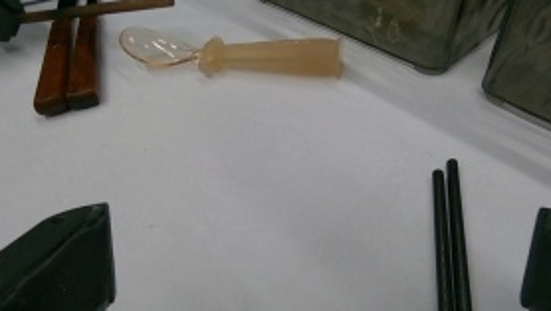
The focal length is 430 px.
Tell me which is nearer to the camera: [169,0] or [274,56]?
[274,56]

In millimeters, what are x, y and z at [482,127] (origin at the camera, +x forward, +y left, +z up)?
(195, -93, 12)

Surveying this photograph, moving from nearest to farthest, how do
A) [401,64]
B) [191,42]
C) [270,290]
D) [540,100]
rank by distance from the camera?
[270,290], [540,100], [401,64], [191,42]

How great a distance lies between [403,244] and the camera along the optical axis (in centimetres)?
15.5

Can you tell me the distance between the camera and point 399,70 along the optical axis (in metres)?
0.231

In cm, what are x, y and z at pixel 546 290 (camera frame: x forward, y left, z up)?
(7.7, -4.9, -2.5)

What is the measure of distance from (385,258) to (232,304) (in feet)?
0.184

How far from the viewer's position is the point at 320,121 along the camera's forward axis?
0.208 m

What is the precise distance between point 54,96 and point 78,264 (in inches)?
7.36

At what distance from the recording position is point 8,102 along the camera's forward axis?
0.249 metres

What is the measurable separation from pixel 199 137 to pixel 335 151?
66mm

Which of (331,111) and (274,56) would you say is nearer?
(331,111)

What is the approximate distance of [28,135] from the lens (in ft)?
0.737

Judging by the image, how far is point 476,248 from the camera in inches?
5.97

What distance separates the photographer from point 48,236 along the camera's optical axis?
0.068 meters

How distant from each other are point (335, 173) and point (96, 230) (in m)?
0.123

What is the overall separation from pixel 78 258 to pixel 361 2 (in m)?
0.209

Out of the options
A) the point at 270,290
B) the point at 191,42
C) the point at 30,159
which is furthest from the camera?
the point at 191,42

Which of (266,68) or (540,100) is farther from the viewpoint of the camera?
(266,68)

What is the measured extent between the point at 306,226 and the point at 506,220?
0.074 metres

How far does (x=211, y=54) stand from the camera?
24.4cm

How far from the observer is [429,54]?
0.221 metres

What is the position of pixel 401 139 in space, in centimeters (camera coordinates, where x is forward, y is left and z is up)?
(19.4, -5.6, 0.7)
